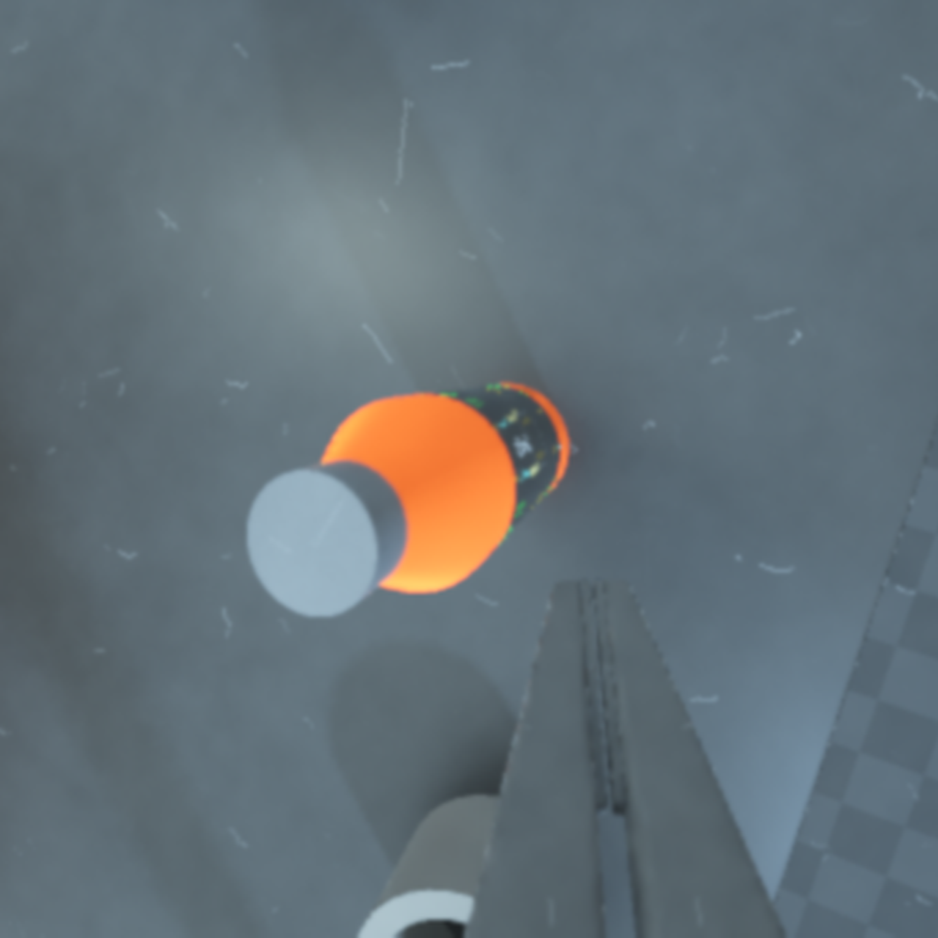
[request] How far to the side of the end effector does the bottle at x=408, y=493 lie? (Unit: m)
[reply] 0.040 m left.
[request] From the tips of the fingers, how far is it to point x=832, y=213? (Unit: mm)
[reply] Approx. 170 mm.
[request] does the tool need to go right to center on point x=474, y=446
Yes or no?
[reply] No.
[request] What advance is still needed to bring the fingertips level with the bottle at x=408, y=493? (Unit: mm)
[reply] Approx. 18 mm.
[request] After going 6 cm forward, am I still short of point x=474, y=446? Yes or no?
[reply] No.
